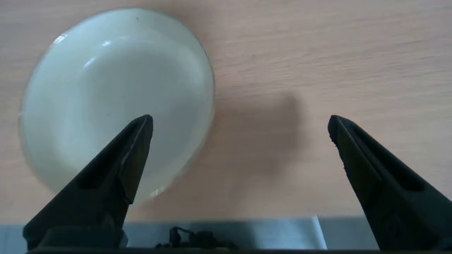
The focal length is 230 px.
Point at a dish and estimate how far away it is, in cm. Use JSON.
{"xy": [116, 99], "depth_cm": 18.4}
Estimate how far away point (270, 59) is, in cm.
17.8
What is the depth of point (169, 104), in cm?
17.7
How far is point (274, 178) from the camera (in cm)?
15.3
